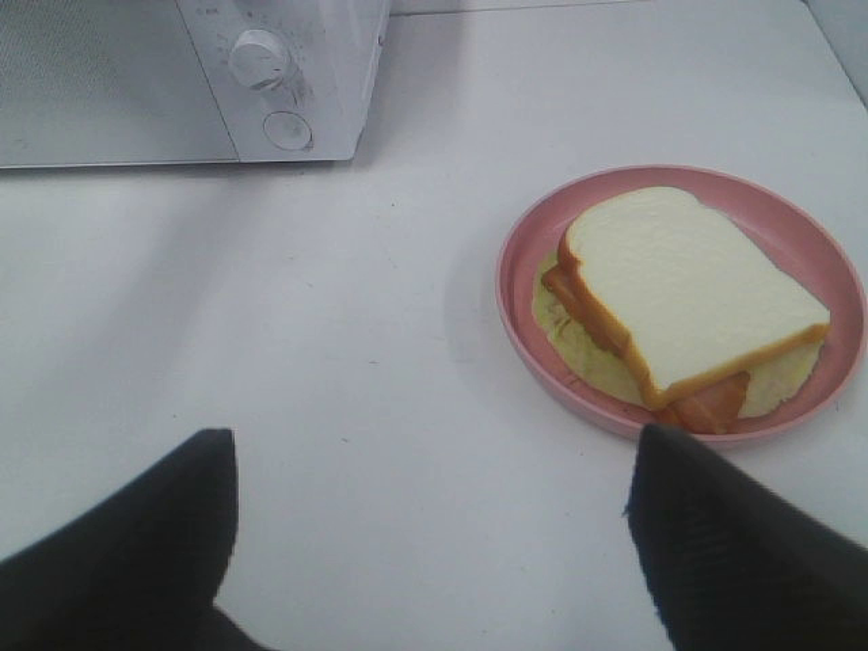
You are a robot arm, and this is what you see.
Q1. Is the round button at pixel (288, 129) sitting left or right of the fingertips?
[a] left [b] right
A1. [a]

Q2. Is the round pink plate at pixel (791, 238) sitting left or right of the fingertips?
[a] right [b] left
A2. [a]

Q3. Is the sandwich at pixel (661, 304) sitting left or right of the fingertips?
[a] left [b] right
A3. [b]

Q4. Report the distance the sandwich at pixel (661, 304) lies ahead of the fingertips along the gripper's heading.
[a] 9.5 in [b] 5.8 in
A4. [a]

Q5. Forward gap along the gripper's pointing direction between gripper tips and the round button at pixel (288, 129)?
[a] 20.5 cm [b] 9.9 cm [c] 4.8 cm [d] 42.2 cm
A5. [d]

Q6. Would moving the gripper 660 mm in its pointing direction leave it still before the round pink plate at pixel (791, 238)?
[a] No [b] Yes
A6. [a]

